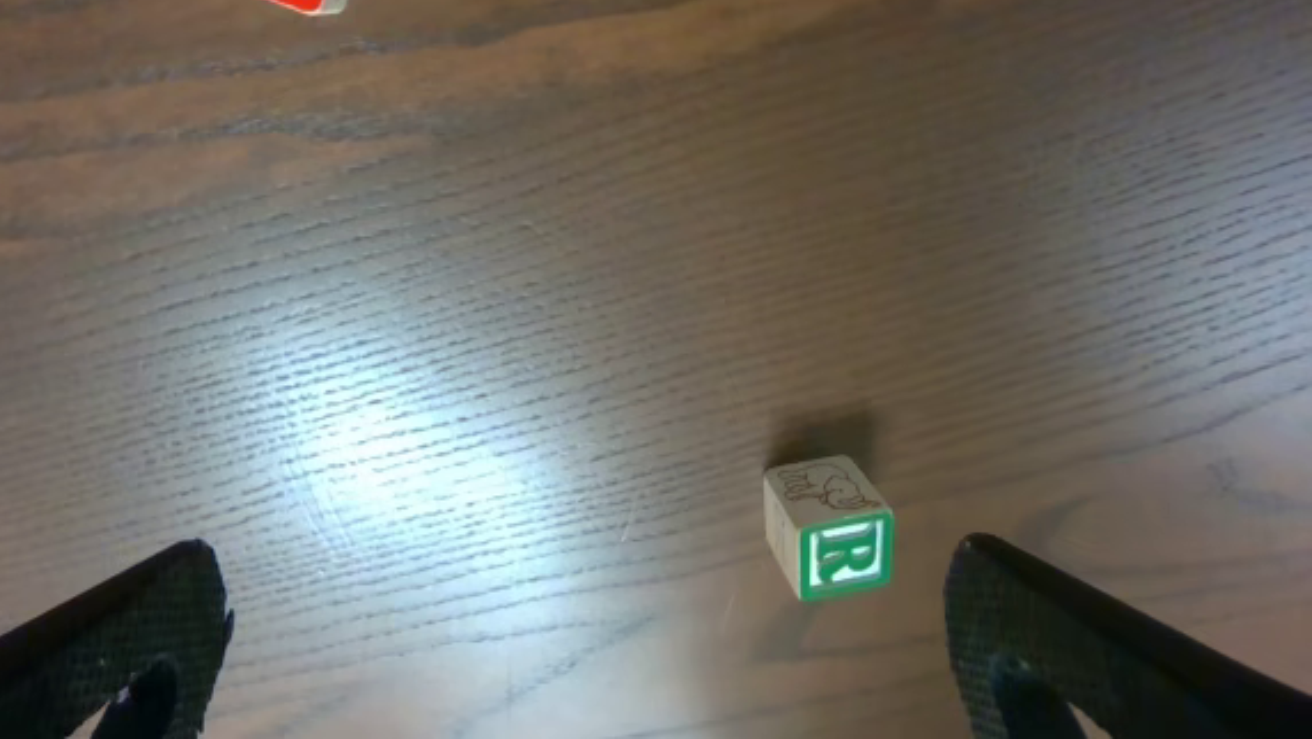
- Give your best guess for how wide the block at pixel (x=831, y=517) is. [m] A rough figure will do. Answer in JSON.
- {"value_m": 0.04}
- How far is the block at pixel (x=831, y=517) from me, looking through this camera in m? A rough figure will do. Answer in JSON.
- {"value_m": 0.22}
